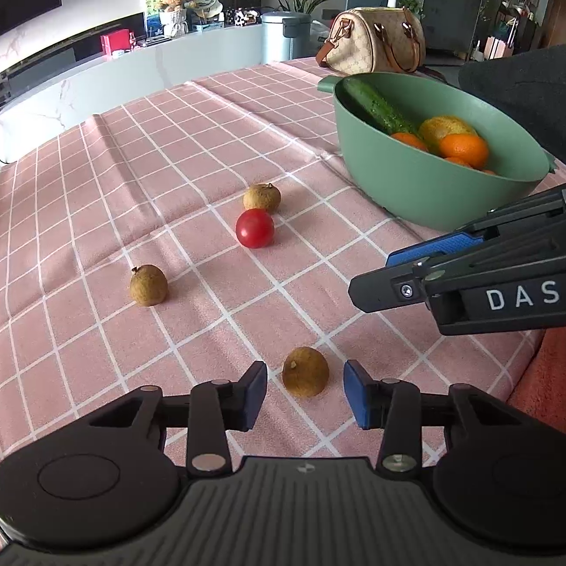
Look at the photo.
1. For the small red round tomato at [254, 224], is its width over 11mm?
Yes
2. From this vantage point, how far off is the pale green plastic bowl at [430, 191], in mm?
Its depth is about 195mm.
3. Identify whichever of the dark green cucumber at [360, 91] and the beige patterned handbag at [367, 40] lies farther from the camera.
The farther one is the beige patterned handbag.
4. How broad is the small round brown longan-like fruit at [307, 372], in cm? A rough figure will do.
That'd be about 2cm.
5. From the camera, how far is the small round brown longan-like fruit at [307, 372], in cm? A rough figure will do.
That's 15cm.
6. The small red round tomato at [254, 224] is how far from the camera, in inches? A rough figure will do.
Approximately 8in.
